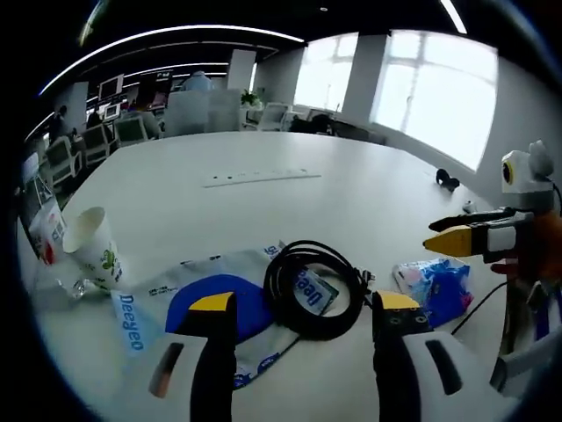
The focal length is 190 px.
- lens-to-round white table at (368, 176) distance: 56.5 cm.
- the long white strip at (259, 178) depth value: 40.1 cm.
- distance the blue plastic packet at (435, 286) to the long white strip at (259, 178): 38.7 cm.
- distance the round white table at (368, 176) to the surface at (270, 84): 560.9 cm.
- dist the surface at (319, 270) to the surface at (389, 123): 276.2 cm.
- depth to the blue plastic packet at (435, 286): 18.9 cm.
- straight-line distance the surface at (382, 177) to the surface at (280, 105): 212.7 cm.
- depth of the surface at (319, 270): 22.0 cm.
